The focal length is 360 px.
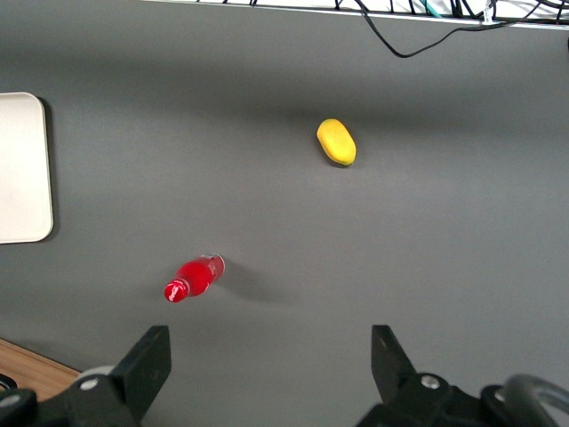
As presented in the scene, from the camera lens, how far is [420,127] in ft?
2.036

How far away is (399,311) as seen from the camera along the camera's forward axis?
2.114ft

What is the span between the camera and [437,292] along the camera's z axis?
641 millimetres

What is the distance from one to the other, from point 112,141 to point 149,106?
0.093 m

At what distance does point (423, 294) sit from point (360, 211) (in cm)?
19.2

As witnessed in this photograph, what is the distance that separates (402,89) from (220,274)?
45.7 cm

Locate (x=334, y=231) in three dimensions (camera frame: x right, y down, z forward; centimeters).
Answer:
(8.0, 3.7, 63.3)

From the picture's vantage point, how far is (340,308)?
64.4cm

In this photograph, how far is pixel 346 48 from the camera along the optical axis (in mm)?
614

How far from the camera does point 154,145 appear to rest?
63.0cm

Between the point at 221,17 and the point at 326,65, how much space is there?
199 mm

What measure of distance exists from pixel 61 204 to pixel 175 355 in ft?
1.136

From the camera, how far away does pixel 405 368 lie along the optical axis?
11.0 cm

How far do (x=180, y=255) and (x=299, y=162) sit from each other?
273 millimetres

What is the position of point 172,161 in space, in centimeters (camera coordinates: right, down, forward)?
(-21.1, -8.8, 63.1)

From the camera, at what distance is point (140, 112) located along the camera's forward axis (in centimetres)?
62.8

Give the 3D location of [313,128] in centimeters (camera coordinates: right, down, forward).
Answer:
(4.1, -14.6, 62.5)

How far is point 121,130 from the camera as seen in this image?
631mm
